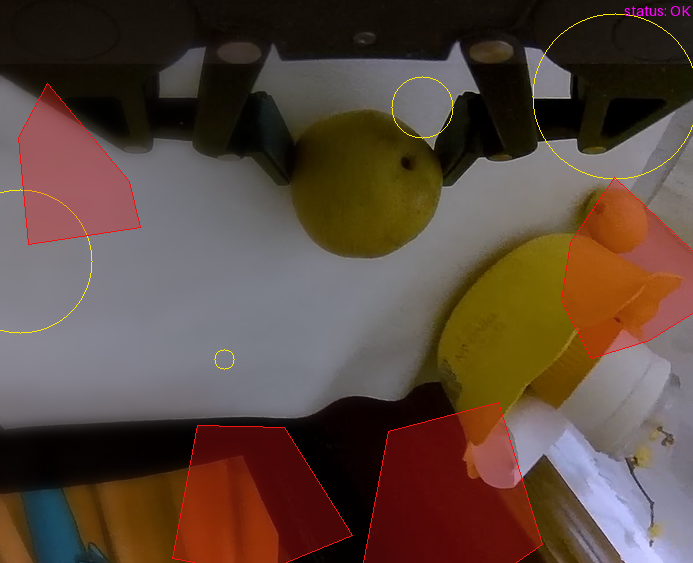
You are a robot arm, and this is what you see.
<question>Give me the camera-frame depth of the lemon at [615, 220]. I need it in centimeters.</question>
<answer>28.7 cm</answer>
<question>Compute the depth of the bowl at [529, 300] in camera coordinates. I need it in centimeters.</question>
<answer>24.6 cm</answer>
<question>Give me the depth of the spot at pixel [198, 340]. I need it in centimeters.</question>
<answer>22.0 cm</answer>
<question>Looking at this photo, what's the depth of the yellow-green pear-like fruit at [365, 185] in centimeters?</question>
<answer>12.0 cm</answer>
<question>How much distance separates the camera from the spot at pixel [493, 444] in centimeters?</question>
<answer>27.5 cm</answer>
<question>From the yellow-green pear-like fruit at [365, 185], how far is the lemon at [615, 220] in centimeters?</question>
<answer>26.6 cm</answer>
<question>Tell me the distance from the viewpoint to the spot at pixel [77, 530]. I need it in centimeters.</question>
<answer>36.0 cm</answer>
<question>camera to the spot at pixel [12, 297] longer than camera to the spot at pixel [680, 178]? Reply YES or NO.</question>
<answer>NO</answer>
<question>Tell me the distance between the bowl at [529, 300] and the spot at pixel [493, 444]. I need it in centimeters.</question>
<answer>10.8 cm</answer>
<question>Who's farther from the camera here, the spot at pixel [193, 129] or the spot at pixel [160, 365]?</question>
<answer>The spot at pixel [160, 365]</answer>
